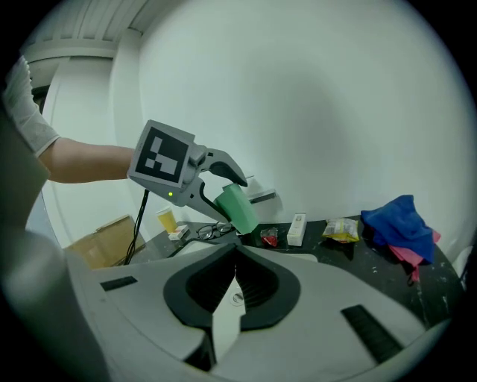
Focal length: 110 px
Would you mind estimating how wide the cup is (metres)?
=> 0.052 meters
Say which is nearer to the lens: the white box or the cup.
=> the cup
Say how far the cup at (236,207) is from the white box at (296,227). [metres]
=> 0.170 meters
